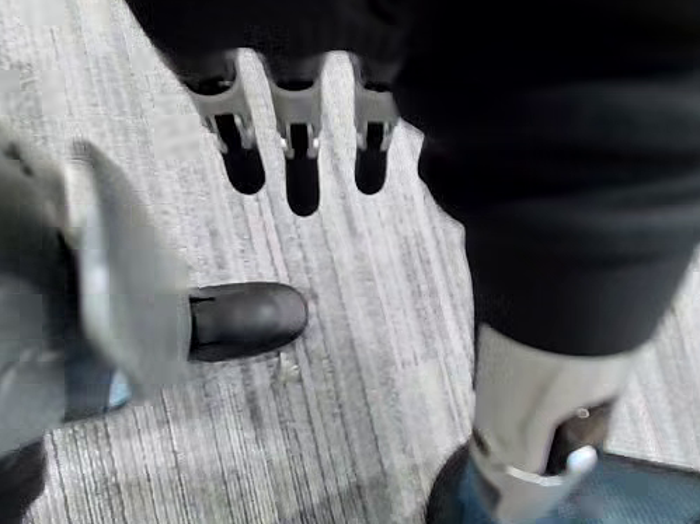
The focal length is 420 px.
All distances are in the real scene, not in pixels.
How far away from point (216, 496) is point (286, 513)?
0.222ft

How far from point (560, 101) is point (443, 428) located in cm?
44.8

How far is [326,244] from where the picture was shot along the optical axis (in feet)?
1.492

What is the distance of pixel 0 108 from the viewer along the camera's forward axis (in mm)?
409

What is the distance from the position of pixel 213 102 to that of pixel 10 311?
0.266ft

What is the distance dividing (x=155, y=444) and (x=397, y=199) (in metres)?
0.350

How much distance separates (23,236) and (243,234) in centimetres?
32.7

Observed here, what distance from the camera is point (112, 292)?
0.122 meters

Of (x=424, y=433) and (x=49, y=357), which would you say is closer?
(x=49, y=357)

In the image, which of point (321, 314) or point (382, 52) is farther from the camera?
point (321, 314)

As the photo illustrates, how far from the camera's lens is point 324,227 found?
45.8 centimetres

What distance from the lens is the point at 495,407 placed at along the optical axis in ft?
0.250

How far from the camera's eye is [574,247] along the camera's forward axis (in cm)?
5.2

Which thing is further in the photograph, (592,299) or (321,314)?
(321,314)

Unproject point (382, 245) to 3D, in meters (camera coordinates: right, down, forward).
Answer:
(0.037, -0.018, 0.471)

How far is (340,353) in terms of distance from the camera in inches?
17.15

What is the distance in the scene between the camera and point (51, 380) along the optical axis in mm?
121

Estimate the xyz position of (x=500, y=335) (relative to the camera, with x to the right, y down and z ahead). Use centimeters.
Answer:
(2.4, 1.2, 6.8)

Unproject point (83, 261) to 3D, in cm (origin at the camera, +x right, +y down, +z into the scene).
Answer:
(-7.3, 0.0, 11.7)

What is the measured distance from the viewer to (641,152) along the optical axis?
0.046 meters

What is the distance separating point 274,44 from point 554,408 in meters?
0.078

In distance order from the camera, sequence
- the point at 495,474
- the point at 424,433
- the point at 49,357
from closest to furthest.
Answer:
the point at 495,474 → the point at 49,357 → the point at 424,433

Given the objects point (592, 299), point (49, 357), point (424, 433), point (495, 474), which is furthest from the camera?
point (424, 433)
